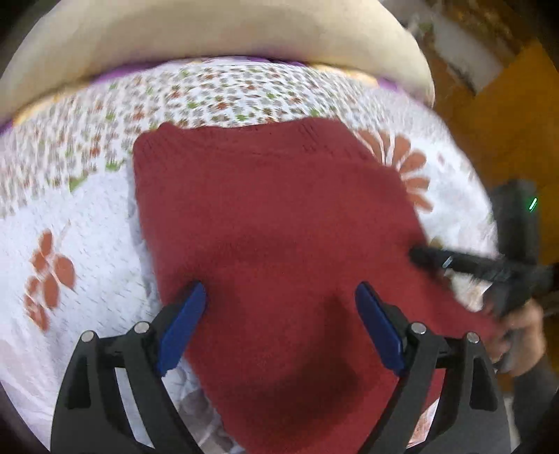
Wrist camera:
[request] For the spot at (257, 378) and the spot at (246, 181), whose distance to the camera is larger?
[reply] The spot at (246, 181).
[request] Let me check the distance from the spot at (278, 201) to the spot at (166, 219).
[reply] 80 millimeters.
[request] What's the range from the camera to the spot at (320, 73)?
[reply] 287 millimeters.
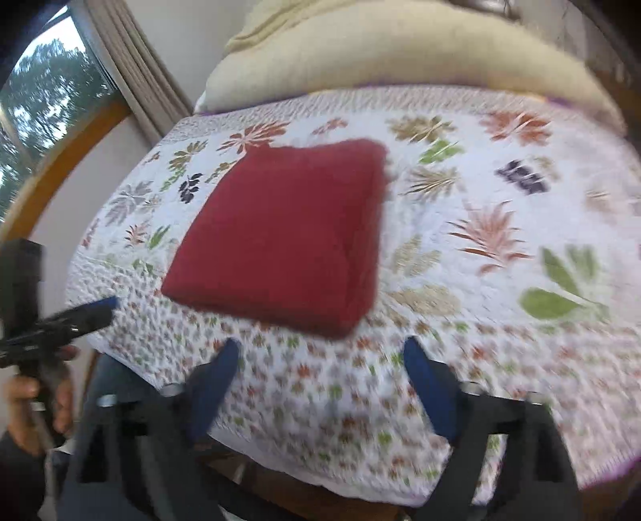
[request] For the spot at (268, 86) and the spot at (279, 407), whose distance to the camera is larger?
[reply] The spot at (268, 86).
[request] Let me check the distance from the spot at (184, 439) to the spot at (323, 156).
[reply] 311 millimeters.
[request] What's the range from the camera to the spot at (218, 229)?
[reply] 264 millimeters.
